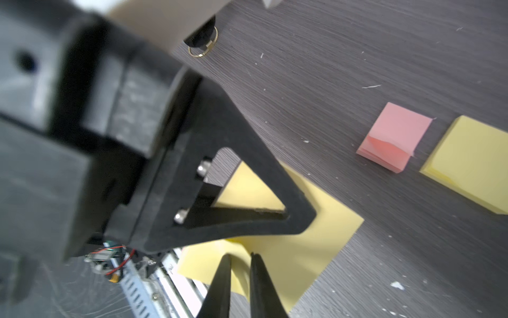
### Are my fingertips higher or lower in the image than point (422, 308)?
Higher.

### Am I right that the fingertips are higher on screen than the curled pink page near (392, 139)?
No.

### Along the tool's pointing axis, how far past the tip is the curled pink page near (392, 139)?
0.152 metres.

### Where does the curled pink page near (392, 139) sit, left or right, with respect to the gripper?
Right.

